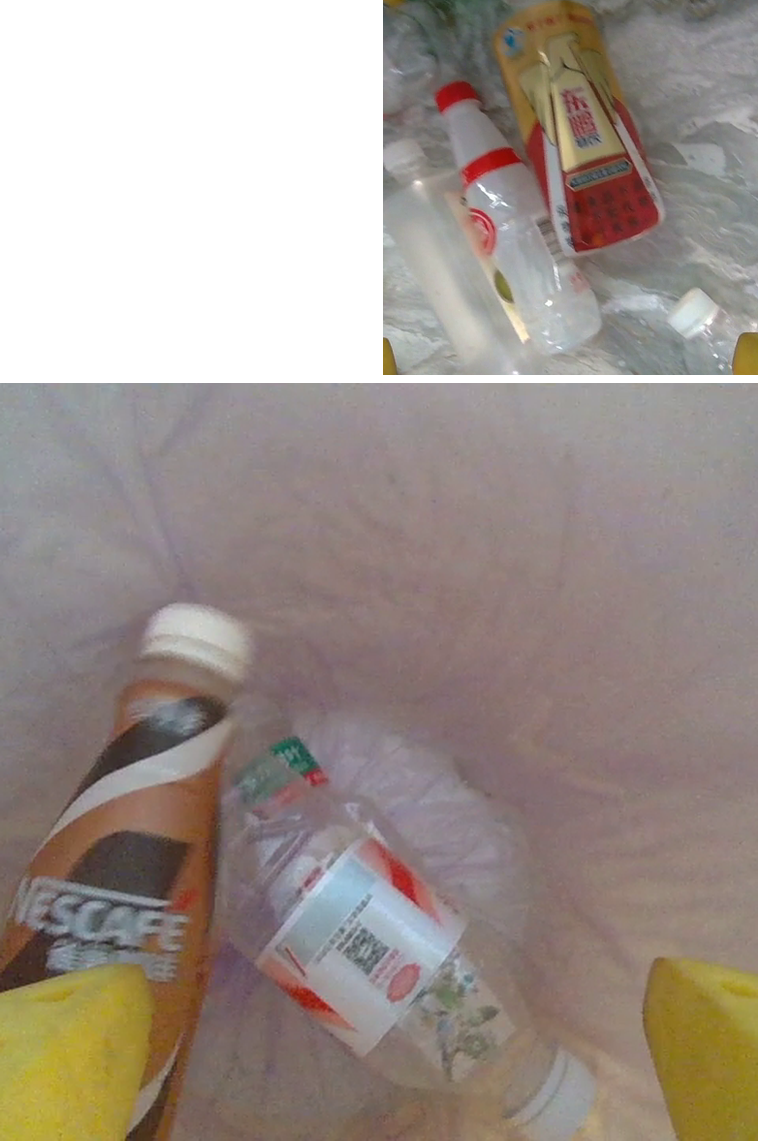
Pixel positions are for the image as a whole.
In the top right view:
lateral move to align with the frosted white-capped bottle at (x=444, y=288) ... left by 3.4 inches
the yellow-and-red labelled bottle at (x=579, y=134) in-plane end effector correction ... right by 0.4 inches and up by 0.8 inches
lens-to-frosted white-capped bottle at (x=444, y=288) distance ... 11.1 inches
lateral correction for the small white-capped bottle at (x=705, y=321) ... right by 3.6 inches
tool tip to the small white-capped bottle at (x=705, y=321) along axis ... 4.7 inches
